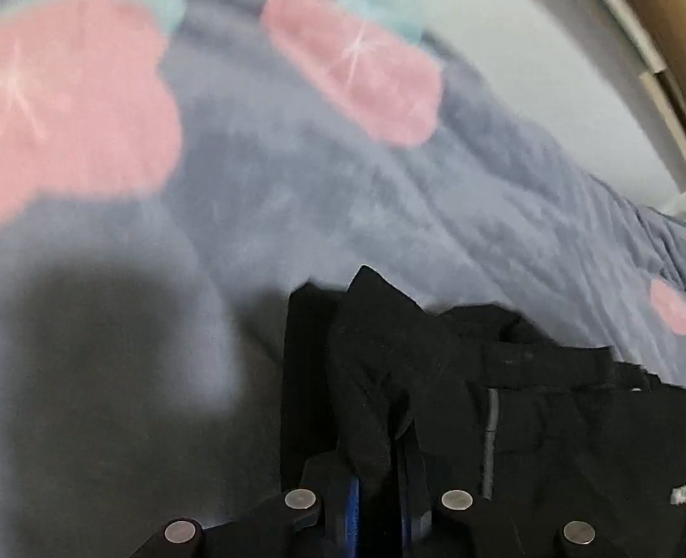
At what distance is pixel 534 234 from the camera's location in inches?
15.47

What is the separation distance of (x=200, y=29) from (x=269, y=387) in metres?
0.276

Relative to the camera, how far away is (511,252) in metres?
0.362

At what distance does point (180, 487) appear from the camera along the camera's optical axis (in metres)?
0.154

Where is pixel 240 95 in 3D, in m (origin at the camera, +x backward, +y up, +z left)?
(-0.249, 0.130, 0.075)

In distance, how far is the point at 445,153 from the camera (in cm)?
35.8

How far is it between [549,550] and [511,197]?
0.392 meters

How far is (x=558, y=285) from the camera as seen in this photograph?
0.389 metres

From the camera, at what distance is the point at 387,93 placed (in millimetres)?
339

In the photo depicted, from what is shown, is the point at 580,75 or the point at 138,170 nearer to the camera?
the point at 138,170

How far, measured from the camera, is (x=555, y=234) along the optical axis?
0.420 meters

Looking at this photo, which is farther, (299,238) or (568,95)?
(568,95)

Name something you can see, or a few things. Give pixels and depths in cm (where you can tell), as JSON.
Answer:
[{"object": "black garment", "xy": [569, 439]}, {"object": "grey-blue fleece blanket", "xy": [201, 217], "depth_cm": 21.5}]

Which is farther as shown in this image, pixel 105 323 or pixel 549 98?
pixel 549 98

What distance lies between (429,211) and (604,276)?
1.050 ft

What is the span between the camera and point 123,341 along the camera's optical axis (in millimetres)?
171

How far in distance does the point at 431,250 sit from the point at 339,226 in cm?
8.8

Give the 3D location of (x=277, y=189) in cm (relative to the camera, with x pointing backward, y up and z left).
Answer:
(-24.3, 5.7, 4.2)
